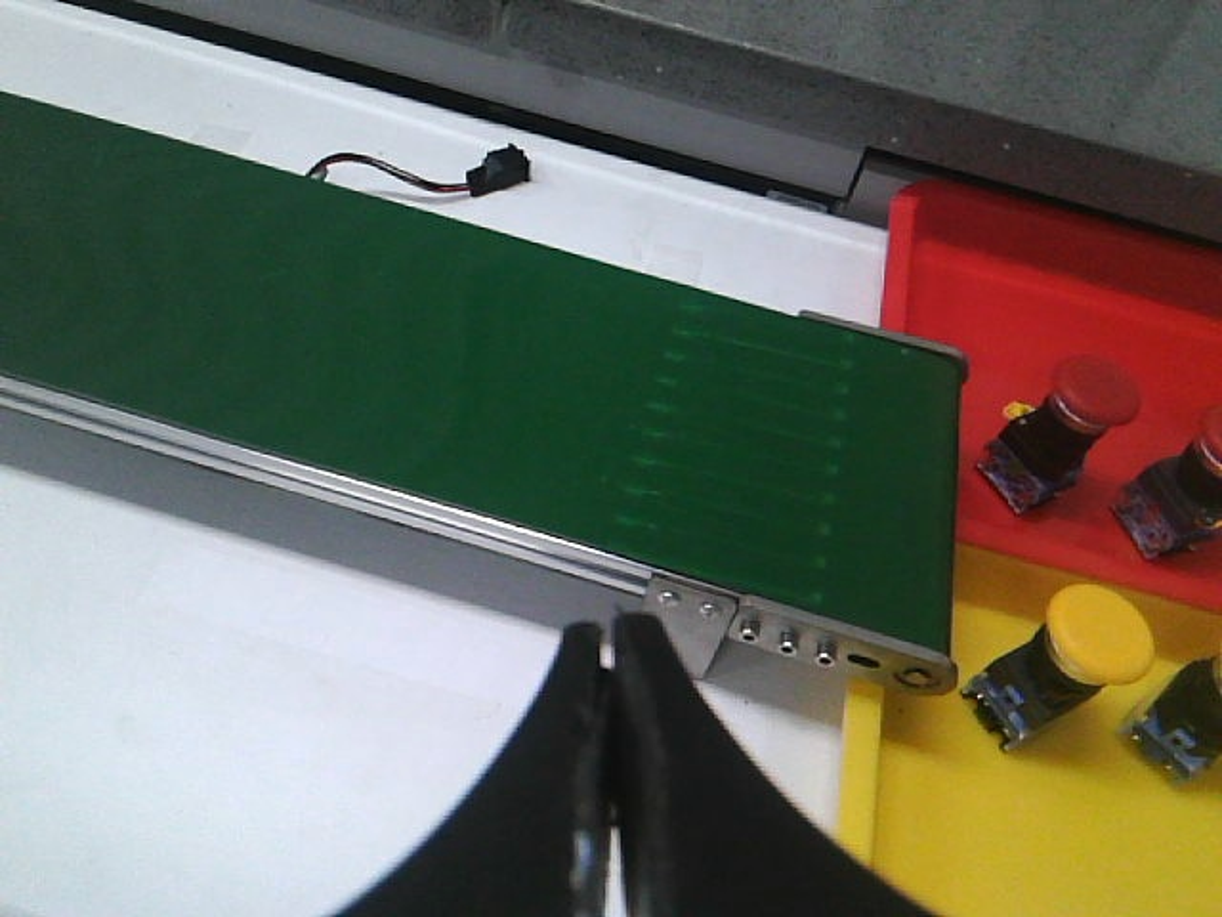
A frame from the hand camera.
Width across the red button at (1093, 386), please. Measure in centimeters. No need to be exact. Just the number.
4
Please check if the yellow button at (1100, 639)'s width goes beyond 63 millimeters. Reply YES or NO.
NO
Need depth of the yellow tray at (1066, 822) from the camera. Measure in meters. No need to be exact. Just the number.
0.37
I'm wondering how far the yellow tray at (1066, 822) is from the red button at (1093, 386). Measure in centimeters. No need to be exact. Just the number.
18
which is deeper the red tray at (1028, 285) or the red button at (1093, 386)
red tray
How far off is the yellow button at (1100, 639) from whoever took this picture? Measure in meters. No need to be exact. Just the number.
0.34
